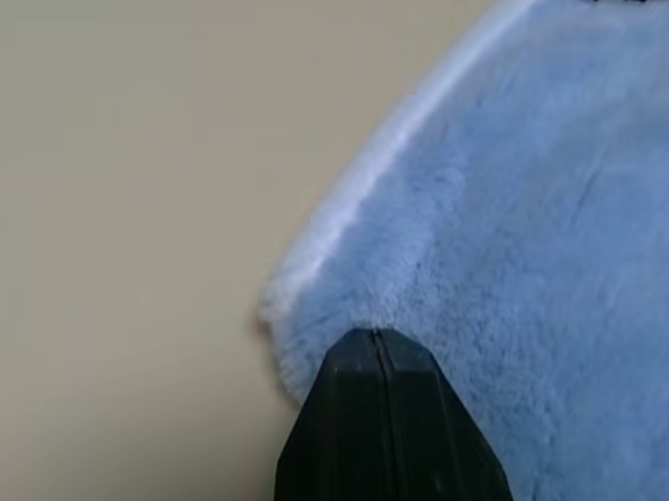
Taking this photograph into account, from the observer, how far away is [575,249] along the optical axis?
0.124 metres

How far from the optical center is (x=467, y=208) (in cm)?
13.8

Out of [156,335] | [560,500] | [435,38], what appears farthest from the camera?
[435,38]

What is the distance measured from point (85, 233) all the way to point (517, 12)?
5.03 inches

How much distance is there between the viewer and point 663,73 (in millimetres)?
154

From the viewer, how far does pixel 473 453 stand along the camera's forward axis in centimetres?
8.5

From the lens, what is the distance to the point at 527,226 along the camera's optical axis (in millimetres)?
130

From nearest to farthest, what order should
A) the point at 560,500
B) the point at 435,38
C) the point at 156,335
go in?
the point at 560,500
the point at 156,335
the point at 435,38

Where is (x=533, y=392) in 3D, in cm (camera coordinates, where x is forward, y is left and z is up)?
(11.1, -3.4, -2.4)

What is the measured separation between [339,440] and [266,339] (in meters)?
0.054

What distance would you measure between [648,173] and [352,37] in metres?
0.103

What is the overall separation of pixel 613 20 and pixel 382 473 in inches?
5.45

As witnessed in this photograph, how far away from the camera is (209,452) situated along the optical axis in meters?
0.126

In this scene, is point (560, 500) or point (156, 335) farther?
point (156, 335)

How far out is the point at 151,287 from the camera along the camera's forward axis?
0.491 ft

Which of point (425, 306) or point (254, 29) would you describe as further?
point (254, 29)

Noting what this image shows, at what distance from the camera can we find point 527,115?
0.504 feet

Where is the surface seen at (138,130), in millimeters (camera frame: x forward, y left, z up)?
(183, 55, 33)

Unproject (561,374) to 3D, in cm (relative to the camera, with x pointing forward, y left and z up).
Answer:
(11.1, -3.9, -2.1)

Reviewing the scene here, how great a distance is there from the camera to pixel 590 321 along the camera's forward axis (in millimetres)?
115

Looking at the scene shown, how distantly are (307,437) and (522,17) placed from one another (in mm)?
134

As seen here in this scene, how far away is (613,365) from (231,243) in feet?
0.288

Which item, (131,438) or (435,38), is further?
(435,38)
